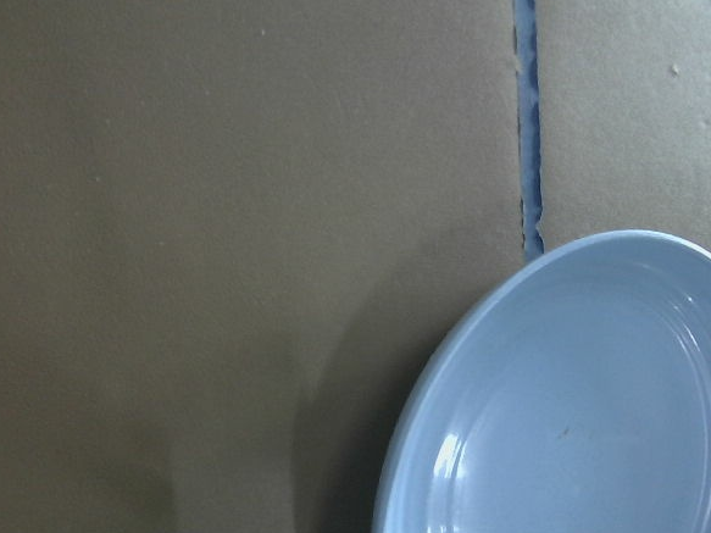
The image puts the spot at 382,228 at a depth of 185 mm.
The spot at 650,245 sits 203 mm from the camera.
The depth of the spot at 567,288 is 202 mm.
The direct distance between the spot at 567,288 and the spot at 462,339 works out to 59 mm.
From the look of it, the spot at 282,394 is 172 mm from the camera.
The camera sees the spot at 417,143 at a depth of 189 mm.
